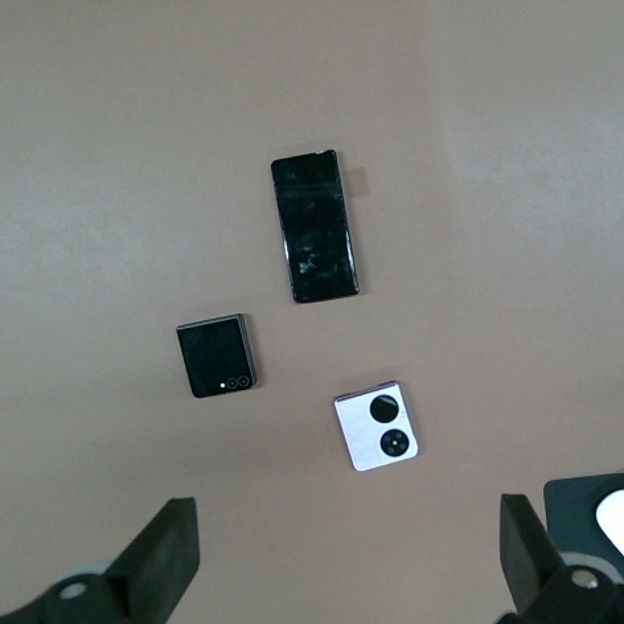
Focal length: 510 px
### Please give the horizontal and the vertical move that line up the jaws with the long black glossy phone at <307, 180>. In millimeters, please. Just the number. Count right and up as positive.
-73, +170

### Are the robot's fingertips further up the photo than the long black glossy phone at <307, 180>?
no

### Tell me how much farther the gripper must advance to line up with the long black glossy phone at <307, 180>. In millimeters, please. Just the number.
405

